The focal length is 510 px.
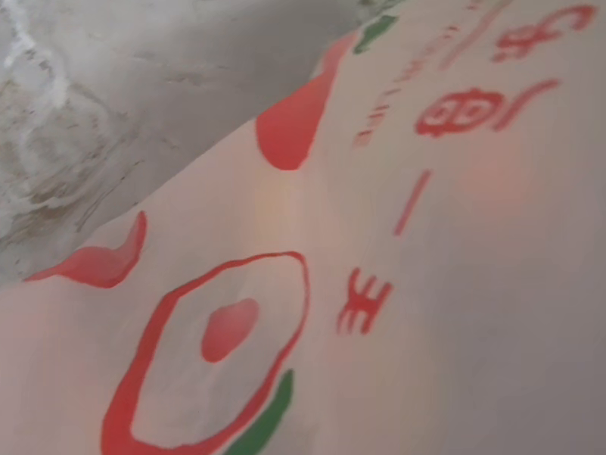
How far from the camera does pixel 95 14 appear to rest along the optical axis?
12.83 inches

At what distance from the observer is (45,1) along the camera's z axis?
0.322 metres

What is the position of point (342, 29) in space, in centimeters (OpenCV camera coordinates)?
(2.2, -12.5, 35.9)

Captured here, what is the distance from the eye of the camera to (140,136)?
0.302m

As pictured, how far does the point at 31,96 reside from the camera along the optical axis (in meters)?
0.296

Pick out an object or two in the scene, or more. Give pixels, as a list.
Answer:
- printed bag wall [462, 307]

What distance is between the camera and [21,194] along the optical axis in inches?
10.78

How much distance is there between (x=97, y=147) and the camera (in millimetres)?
294

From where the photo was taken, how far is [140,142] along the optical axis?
301mm

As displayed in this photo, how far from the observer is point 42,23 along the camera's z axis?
1.035ft
